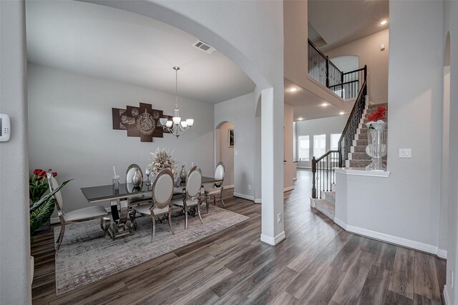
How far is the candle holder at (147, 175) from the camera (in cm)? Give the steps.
Edges: (148, 166), (148, 186)
True size ≈ 37.6 cm
Size in pixels = 186 - 166 = 20 px
Focal length ≈ 180 px
Distance = focal length · true size / size in pixels = 180 · 37.6 / 20 = 338.4 cm
